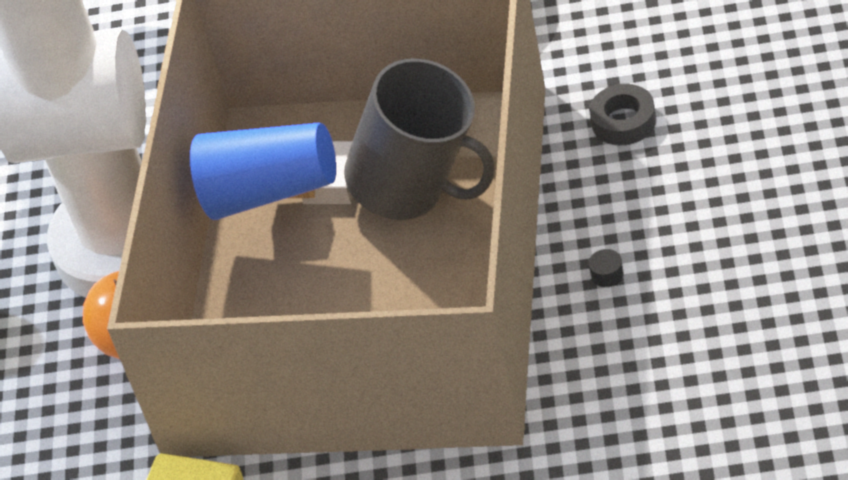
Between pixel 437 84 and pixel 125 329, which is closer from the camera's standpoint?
pixel 125 329

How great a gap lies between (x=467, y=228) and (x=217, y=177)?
0.225 metres

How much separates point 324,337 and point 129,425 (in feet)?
0.824

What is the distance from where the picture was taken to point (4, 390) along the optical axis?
2.043 metres

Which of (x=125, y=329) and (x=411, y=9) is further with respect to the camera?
(x=411, y=9)

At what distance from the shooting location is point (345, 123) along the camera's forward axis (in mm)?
2181

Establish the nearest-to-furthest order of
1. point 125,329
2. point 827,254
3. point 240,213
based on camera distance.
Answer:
point 125,329
point 827,254
point 240,213

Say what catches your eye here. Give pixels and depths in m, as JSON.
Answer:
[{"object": "cup", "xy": [260, 166], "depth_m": 2.001}]

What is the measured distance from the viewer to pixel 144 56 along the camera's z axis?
2290mm

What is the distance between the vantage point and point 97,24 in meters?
2.331

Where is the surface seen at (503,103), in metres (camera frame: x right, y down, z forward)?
(0.064, -0.110, 1.929)

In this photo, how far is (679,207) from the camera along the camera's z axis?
2.052 m

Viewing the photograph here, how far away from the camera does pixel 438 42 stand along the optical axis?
2.134 metres

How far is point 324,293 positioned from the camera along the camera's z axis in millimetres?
2051

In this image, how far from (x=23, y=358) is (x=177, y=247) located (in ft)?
0.562

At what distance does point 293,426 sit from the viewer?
1.919 metres

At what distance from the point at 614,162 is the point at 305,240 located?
0.279 meters

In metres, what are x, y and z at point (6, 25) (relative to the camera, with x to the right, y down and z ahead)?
(-0.329, -0.169, 1.885)
